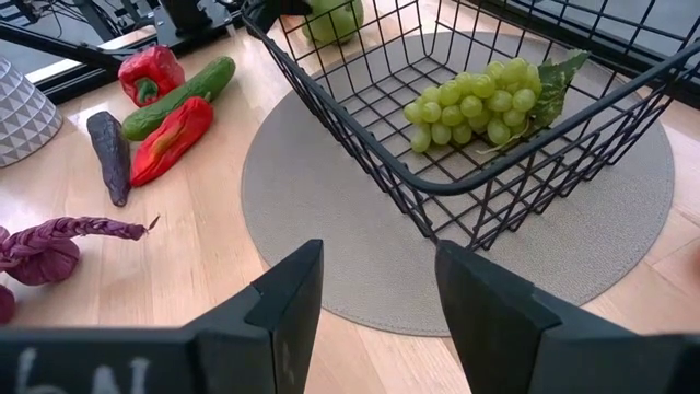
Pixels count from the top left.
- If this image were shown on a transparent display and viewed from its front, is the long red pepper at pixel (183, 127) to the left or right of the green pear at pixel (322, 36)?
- left
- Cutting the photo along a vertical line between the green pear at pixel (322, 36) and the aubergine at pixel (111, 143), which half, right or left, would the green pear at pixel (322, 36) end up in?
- right
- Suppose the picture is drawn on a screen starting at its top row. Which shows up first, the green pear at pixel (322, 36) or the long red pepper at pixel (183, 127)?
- the green pear
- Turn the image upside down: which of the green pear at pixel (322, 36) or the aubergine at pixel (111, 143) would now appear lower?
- the green pear
